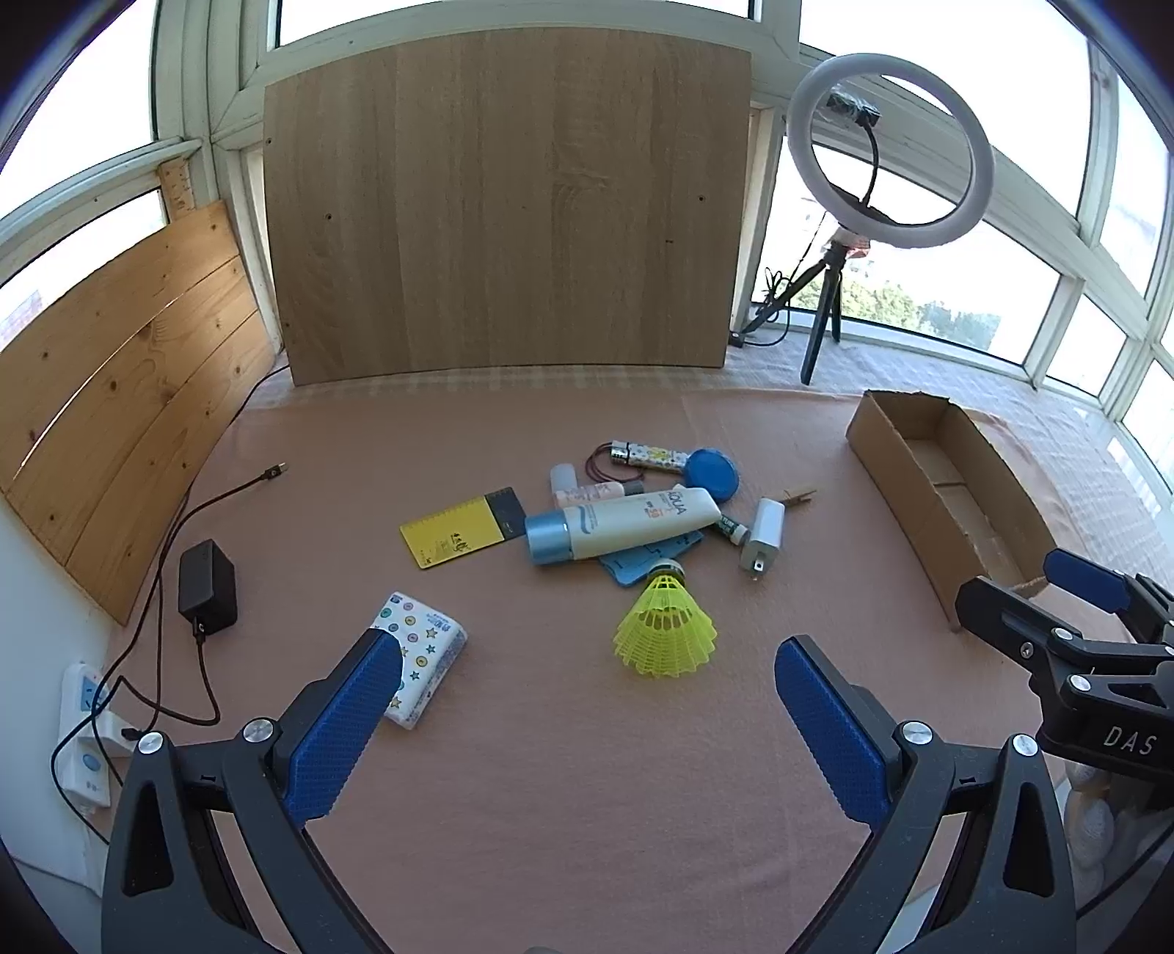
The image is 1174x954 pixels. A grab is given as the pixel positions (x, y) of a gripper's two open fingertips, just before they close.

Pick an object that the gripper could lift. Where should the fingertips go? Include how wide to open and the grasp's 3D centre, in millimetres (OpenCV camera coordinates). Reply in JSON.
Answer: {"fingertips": [[599, 616], [699, 600]], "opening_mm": 66, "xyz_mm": [38, 68, 276]}

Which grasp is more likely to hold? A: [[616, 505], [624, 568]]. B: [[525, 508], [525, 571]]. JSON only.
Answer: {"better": "A", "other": "off_balance"}

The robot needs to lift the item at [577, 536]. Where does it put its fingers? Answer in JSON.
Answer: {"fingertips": [[580, 501], [597, 586]]}

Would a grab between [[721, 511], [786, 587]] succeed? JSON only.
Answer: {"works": false, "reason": "blocked"}

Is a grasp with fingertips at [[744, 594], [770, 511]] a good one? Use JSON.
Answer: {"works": true}

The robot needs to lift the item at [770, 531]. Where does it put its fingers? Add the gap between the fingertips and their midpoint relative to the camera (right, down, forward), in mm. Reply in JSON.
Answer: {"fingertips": [[716, 553], [794, 543]], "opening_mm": 71, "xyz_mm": [130, 37, 334]}

